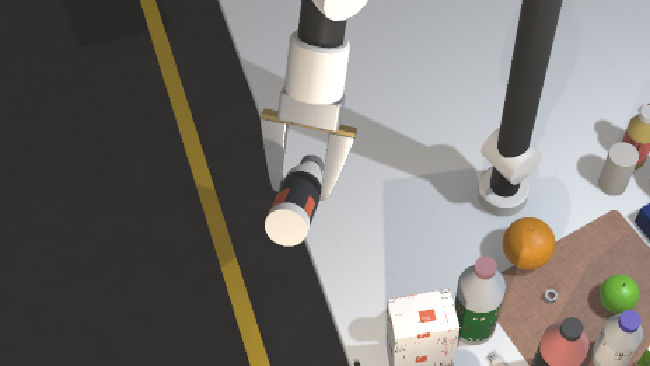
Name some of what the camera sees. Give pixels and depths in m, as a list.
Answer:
- box (420, 335): 1.180 m

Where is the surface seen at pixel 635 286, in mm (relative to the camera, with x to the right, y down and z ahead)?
(476, 159, 1325)

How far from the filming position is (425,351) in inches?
48.34

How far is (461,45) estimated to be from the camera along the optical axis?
1674 mm

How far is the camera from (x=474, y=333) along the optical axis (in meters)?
1.306

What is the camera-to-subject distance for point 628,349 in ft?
4.022

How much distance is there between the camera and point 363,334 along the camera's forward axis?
1.366m

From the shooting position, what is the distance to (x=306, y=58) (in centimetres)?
95.3

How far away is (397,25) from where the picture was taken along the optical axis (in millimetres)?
1708

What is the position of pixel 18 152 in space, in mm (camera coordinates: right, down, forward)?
(-838, -82, 2614)

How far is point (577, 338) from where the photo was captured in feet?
3.801
